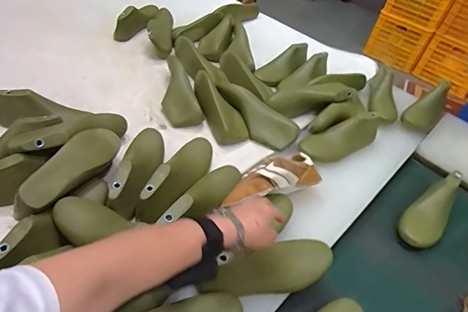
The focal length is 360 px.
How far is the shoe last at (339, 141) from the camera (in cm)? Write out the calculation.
Edges: (299, 150), (379, 117)
Actual size ≈ 22.0 cm
Apparent size = √((379 - 299)² + (150 - 117)²) = 87 px
Distance = focal length × actual size / apparent size = 360 × 22.0 / 87 = 91.0 cm
